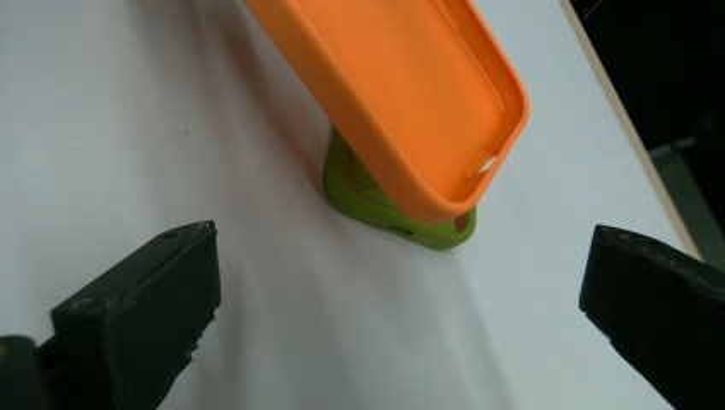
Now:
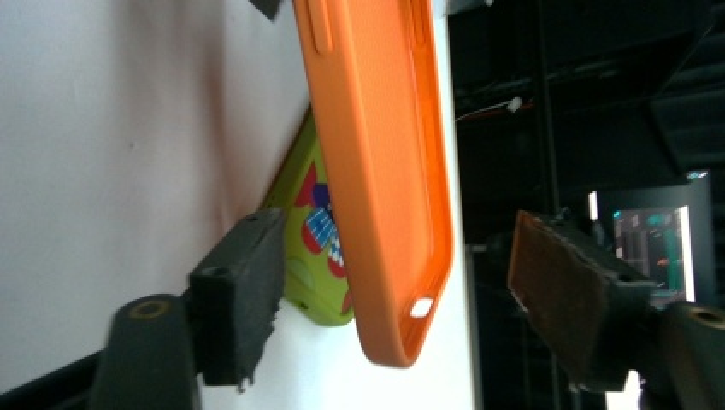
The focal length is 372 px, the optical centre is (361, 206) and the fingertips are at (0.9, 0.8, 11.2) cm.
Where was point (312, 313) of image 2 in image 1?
[419, 238]
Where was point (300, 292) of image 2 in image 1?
[395, 218]
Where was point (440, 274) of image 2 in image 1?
[513, 124]
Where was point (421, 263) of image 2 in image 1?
[488, 127]
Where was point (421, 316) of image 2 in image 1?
[485, 170]
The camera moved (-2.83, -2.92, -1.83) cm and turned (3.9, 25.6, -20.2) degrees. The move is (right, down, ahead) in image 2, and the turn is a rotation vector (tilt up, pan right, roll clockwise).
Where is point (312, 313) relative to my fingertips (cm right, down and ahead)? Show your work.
Same point in image 1: (419, 238)
Lens distortion: small
With the camera's turn undone = (419, 238) rotated by (-3.9, -25.6, 20.2) degrees = (232, 254)
Parallax in x = 232 − 312 = -80 px
Pixels from centre = 232 − 361 = -129 px
Depth = (focal length × move right − pixels from centre × move ahead) ÷ parallax = (372 × (-2.83) − (-129) × (-1.83)) ÷ (-80) = (-1052.76 − 236.07) ÷ (-80) = -1288.83 ÷ (-80) = 16.1 cm
Right of the camera = (x − centre x) × depth ÷ focal length = (312 − 361) × 16.1 ÷ 372 = -2.1 cm
Down from the camera = (y − centre y) × depth ÷ focal length = (313 − 206) × 16.1 ÷ 372 = 4.6 cm
Offset = (right, down, depth) − fingertips = (-2.1, 4.6, 16.1) − (0.9, 0.8, 11.2) = (-3.0, 3.8, 4.9) cm
Is that point where the fingertips would close? no
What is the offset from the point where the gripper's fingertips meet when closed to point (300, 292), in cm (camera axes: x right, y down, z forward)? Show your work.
Same point in image 1: (395, 218)
Lens distortion: small
With the camera's turn undone = (395, 218) rotated by (-3.9, -25.6, 20.2) degrees = (214, 226)
Parallax in x = 214 − 300 = -86 px
Pixels from centre = 214 − 361 = -147 px
Depth = (focal length × move right − pixels from centre × move ahead) ÷ parallax = (372 × (-2.83) − (-147) × (-1.83)) ÷ (-86) = (-1052.76 − 269.01) ÷ (-86) = -1321.77 ÷ (-86) = 15.4 cm
Right of the camera = (x − centre x) × depth ÷ focal length = (300 − 361) × 15.4 ÷ 372 = -2.5 cm
Down from the camera = (y − centre y) × depth ÷ focal length = (292 − 206) × 15.4 ÷ 372 = 3.6 cm
Offset = (right, down, depth) − fingertips = (-2.5, 3.6, 15.4) − (0.9, 0.8, 11.2) = (-3.4, 2.8, 4.2) cm
Is that point where the fingertips would close? no
